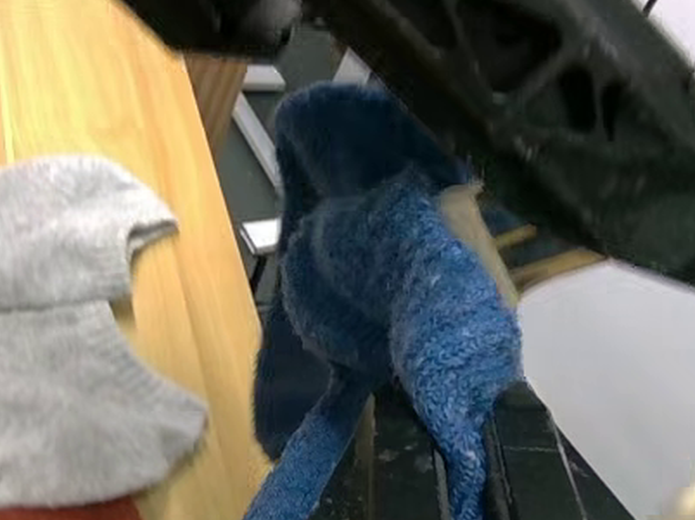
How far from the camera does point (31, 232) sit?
1.022ft

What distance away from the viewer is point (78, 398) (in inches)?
10.56

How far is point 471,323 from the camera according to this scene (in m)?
0.08

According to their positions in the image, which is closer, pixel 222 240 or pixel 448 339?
pixel 448 339

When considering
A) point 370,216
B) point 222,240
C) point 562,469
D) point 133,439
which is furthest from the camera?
point 222,240

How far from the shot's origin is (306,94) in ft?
0.45

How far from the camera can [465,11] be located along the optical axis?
79 mm

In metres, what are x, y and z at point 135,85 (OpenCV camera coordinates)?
(-0.128, -0.105, 0.427)

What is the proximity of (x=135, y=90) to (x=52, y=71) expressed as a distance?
4.6 centimetres

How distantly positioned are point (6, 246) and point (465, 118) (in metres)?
0.27

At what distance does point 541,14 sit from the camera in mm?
77

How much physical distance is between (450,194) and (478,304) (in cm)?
3.0

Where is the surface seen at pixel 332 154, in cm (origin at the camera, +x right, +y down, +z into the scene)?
(-0.3, -2.0, 13.4)

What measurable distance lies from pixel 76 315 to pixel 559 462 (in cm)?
26.4

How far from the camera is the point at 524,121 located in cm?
8.0

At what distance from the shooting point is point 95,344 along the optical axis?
0.941 feet

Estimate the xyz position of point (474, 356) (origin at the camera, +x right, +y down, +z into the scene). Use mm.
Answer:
(15, 11, 78)

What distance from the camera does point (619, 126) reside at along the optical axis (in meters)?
0.08

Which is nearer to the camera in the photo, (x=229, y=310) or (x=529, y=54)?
(x=529, y=54)

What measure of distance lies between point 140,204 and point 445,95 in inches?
11.40

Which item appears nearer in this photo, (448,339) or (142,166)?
(448,339)

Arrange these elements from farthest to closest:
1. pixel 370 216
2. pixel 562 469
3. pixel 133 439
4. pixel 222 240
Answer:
1. pixel 222 240
2. pixel 133 439
3. pixel 370 216
4. pixel 562 469

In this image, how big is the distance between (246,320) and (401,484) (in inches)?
10.90
